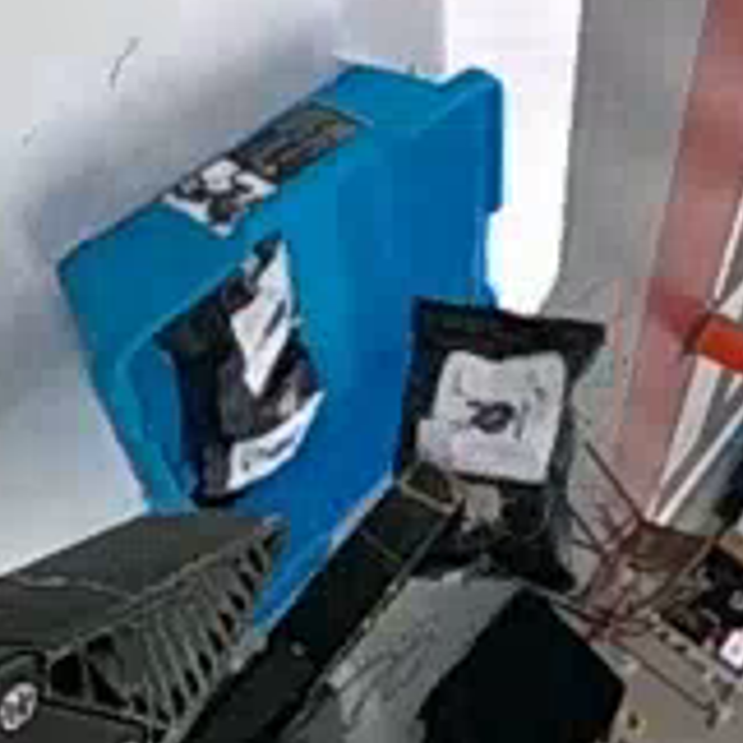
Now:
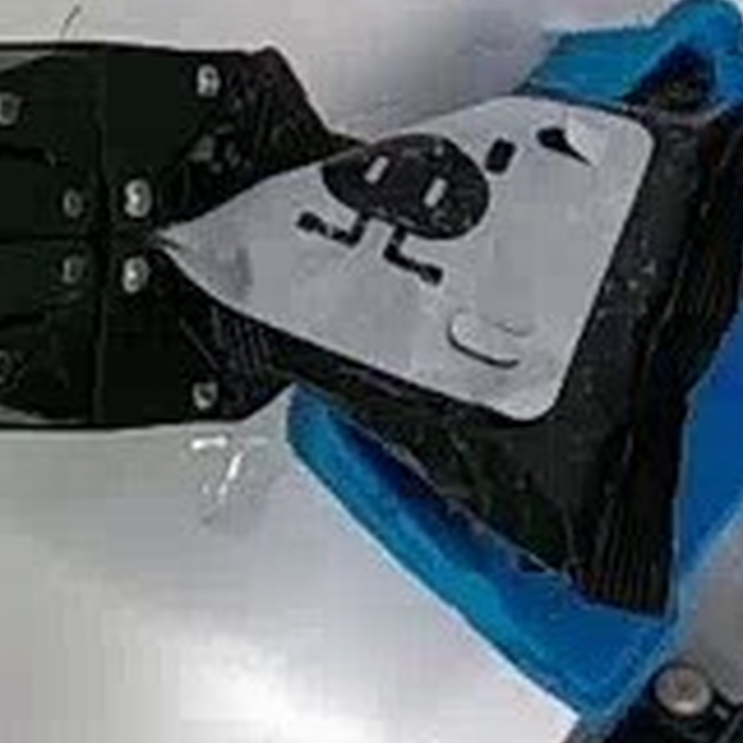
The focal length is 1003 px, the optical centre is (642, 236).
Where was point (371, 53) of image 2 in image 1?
[203, 54]
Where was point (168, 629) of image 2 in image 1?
out of view
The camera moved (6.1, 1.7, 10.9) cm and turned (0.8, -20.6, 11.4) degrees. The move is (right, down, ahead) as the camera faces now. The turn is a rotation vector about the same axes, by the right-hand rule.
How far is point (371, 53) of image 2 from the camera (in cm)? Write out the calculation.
Same point in image 1: (203, 54)
Lens distortion: small
Corrected for the turn = (203, 54) rotated by (-0.8, 20.6, -11.4) degrees = (564, 132)
Shift in x = 564 - 371 = 193 px
Pixels from centre = 564 - 642 = -78 px
Depth = (focal length × move right - pixels from centre × move ahead) / shift = (1003 × 6.1 - (-78) × 10.9) / 193 = (6118.3 - (-850.2)) / 193 = 6968.5 / 193 = 36.1 cm
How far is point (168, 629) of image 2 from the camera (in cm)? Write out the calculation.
Same point in image 1: out of view, so can't triangulate
Estimated depth ≈ 38.4 cm
